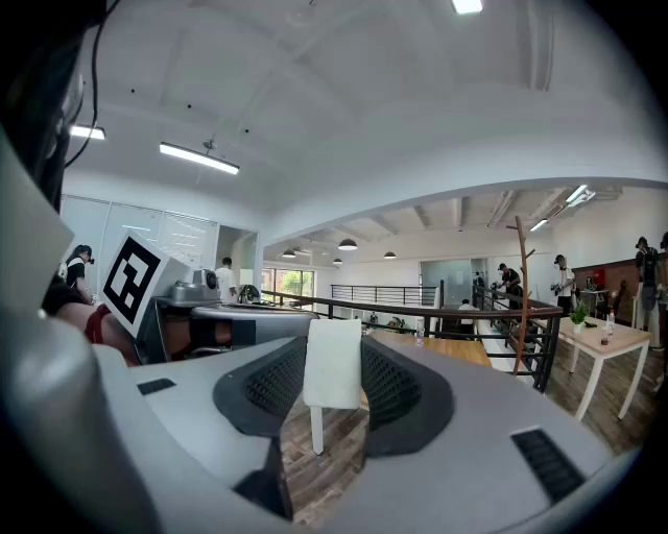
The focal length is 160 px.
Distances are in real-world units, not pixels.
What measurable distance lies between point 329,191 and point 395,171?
105.6cm

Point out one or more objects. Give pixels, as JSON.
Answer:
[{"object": "food", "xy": [332, 378]}, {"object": "stick", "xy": [316, 430]}]

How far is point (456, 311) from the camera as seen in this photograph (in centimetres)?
121.4

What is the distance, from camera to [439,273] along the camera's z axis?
20.691 ft

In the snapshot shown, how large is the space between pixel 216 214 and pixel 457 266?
8.536 metres

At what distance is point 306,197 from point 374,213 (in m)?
1.409

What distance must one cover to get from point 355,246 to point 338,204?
196.0cm

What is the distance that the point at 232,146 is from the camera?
2217 millimetres

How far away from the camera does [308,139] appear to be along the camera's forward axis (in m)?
2.419

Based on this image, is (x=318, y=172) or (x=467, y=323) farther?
(x=467, y=323)

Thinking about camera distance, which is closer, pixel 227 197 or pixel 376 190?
pixel 376 190

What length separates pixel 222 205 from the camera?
2.814 m

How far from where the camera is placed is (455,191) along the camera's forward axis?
47.89 inches

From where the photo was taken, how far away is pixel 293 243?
6.857 metres

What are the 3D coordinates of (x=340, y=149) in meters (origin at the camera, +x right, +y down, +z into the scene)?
(0.119, -1.880, 2.268)

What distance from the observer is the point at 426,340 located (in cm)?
116.7

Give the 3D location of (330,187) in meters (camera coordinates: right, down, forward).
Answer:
(-0.051, -1.208, 2.343)

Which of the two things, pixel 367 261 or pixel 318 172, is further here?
pixel 367 261
